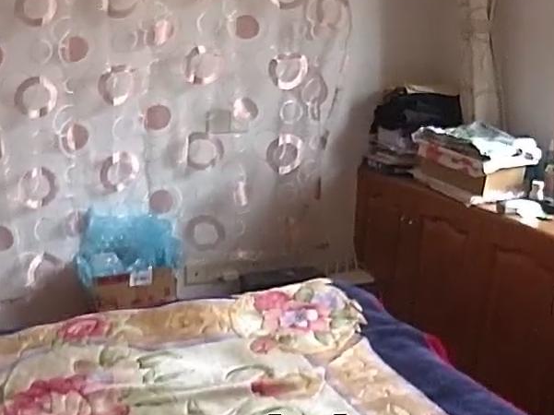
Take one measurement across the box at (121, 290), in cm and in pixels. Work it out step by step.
Real size ≈ 30.5 cm
Edge pixels: (89, 295), (176, 283)
Size in the image = √((176 - 89)² + (295 - 283)²) = 88 px
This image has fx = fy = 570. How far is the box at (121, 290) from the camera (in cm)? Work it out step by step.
Distance = focal length · real size / size in the image = 570 · 30.5 / 88 = 197.6 cm
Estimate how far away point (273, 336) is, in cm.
140.8
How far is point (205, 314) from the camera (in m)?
1.44
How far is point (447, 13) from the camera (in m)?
2.28
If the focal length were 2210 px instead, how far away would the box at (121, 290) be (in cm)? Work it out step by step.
Distance = focal length · real size / size in the image = 2210 · 30.5 / 88 = 766.0 cm
